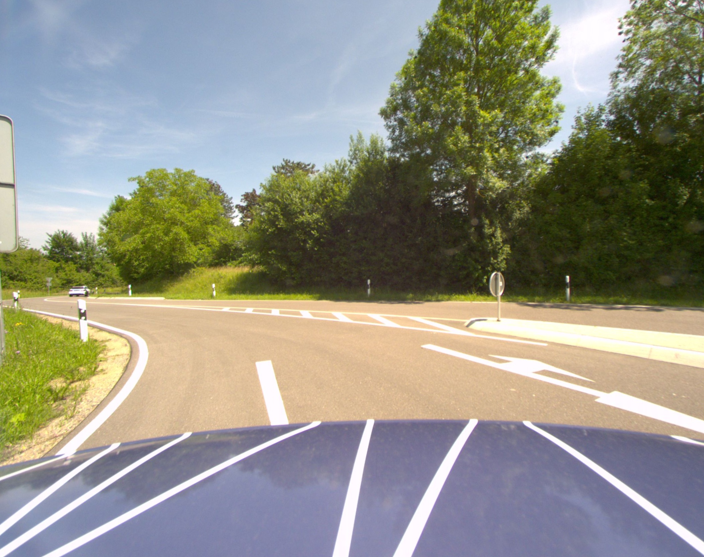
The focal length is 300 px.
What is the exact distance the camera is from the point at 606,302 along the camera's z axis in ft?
36.1

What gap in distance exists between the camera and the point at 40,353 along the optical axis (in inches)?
248

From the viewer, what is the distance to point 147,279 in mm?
37946

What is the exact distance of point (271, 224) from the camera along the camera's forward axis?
21.7 metres

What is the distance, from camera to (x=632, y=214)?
40.6 ft

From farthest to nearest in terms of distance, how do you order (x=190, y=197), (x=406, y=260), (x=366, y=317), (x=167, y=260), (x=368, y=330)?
(x=190, y=197), (x=167, y=260), (x=406, y=260), (x=366, y=317), (x=368, y=330)

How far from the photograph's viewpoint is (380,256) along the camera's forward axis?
18589mm

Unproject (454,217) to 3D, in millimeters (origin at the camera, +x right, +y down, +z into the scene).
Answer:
(5687, -3373, 16378)

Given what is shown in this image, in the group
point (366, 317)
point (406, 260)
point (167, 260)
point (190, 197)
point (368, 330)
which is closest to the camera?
point (368, 330)

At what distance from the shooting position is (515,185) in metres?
16.0

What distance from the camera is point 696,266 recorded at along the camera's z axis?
436 inches

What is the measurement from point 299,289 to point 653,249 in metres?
19.2

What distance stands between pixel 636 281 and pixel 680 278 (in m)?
1.32

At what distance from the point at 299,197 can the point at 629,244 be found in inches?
691

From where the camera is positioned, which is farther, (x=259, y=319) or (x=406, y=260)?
(x=406, y=260)

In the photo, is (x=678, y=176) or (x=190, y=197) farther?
(x=190, y=197)

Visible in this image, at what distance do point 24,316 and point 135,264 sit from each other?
2780 centimetres

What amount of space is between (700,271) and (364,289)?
50.8 feet

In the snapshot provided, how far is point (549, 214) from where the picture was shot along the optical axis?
14609mm

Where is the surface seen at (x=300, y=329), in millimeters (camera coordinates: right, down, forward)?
(-1408, 1413, 8636)

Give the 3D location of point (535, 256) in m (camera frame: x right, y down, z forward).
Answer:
(9.26, -1.10, 14.72)

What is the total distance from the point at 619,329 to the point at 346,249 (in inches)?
596

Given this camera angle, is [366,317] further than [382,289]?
No
